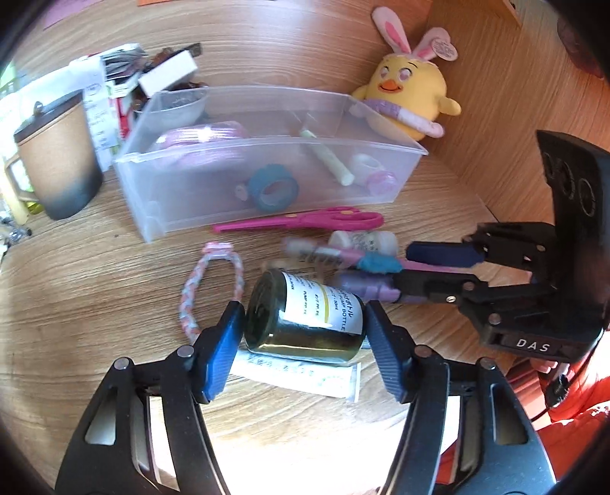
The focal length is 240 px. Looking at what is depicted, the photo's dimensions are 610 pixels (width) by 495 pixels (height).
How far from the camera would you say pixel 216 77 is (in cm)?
29.6

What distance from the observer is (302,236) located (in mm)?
199

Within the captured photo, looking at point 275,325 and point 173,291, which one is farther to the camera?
point 173,291

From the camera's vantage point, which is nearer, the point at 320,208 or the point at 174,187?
the point at 174,187

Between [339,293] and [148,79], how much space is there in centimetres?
33.2

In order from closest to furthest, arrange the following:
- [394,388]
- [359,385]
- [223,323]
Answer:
[394,388] < [223,323] < [359,385]

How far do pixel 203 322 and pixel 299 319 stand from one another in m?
0.07

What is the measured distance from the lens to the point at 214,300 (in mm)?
148

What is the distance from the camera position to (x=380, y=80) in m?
0.32

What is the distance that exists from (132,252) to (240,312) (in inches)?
4.79

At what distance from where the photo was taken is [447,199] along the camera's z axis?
304 millimetres

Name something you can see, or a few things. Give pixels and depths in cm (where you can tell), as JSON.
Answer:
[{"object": "desk", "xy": [95, 289]}, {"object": "white tube", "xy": [301, 375], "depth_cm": 12.5}, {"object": "clear bin", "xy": [267, 160]}, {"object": "dark green pump bottle", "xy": [305, 316], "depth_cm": 10.3}]

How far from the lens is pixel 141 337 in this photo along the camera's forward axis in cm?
11.7

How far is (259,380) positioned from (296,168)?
155 millimetres

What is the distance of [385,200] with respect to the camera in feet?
0.83

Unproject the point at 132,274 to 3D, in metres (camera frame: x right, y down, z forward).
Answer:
(-0.131, 0.021, 0.143)

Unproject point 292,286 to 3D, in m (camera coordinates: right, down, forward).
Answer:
(-0.005, 0.018, 0.108)

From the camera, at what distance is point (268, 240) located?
19.0cm
